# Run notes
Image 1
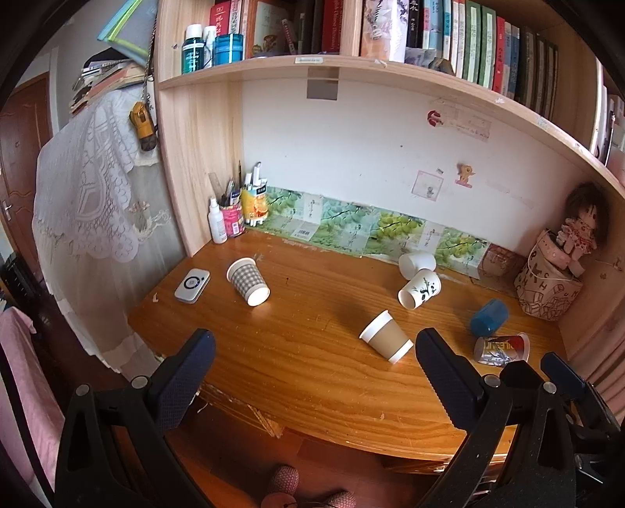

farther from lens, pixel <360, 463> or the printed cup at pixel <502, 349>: Pixel <360, 463>.
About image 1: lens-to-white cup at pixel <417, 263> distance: 54.6cm.
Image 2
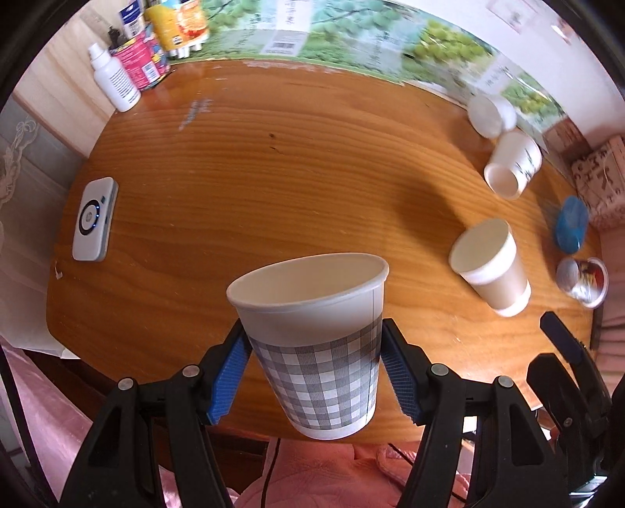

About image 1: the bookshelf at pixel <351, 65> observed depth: 22.6cm.
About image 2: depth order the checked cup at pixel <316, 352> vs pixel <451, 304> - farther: Pixel <451, 304>.
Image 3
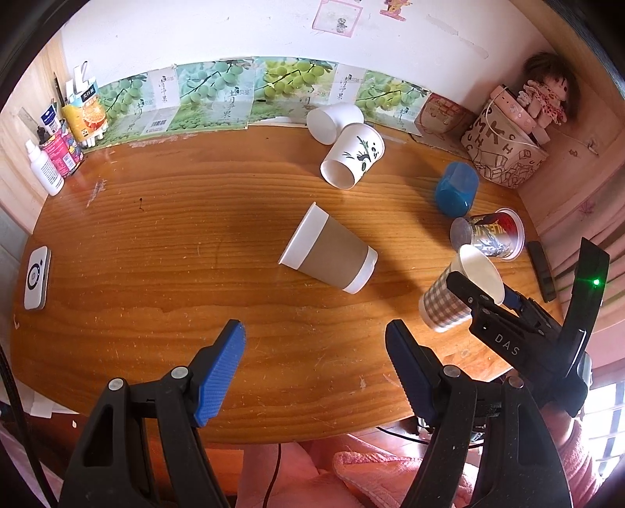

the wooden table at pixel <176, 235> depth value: 25.5cm.
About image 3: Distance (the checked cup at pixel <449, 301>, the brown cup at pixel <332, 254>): 12.5cm.
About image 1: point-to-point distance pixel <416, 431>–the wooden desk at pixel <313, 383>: 20.1cm.
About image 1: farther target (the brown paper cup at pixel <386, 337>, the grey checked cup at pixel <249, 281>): The grey checked cup.
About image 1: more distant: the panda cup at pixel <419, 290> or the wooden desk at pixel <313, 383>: The panda cup.
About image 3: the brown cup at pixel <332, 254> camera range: 21.8cm.
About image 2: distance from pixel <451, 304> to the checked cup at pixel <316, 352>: 19.5cm.
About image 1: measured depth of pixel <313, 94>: 51.3cm.
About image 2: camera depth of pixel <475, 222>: 23.1cm.
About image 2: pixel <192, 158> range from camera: 21.4cm.
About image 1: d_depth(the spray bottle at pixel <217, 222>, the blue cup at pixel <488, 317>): 20.0cm.
